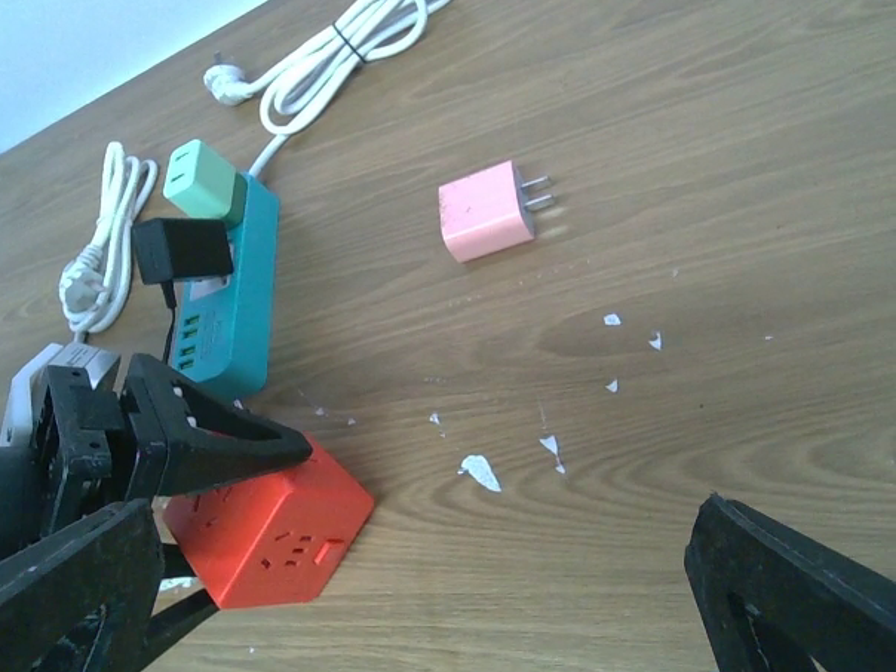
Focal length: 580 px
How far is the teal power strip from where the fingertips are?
Roughly 10.8 in

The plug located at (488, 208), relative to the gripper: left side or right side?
Right

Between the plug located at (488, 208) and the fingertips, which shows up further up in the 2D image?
The plug located at (488, 208)

